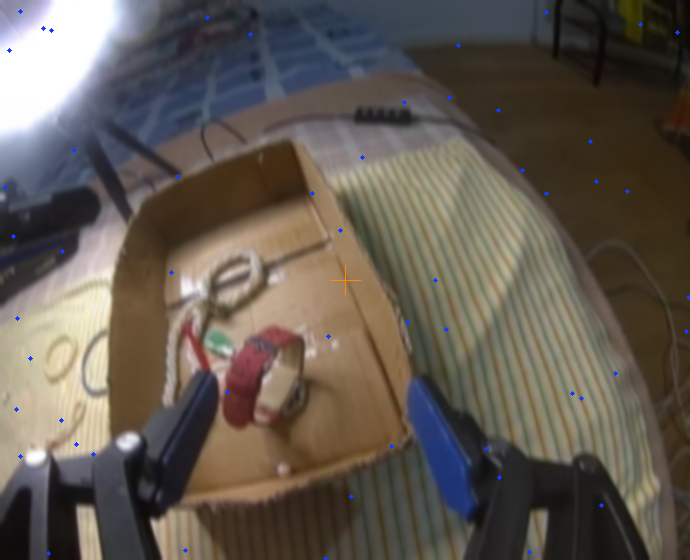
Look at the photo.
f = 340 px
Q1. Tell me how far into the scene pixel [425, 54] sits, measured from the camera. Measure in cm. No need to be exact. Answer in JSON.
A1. {"value_cm": 129}

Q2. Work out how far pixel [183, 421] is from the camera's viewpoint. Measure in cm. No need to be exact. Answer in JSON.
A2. {"value_cm": 8}

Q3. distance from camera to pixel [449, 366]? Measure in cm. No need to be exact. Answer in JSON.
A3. {"value_cm": 21}

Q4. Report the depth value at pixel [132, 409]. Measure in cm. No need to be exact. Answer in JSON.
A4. {"value_cm": 18}

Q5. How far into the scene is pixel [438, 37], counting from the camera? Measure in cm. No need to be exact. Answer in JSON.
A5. {"value_cm": 133}

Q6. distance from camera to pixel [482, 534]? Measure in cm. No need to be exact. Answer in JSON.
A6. {"value_cm": 5}

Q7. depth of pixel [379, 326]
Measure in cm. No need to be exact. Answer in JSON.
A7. {"value_cm": 20}

